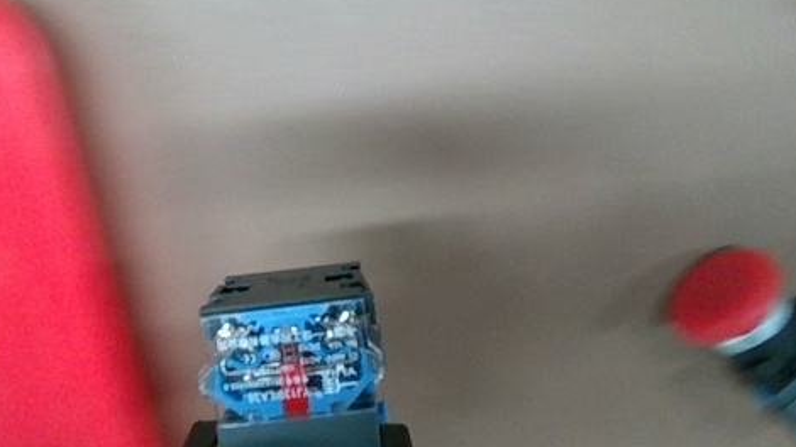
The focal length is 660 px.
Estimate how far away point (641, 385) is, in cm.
25.1
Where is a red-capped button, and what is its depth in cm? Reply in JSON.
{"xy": [730, 290], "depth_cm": 22.4}
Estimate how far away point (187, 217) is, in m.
0.246
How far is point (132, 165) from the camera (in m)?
0.242
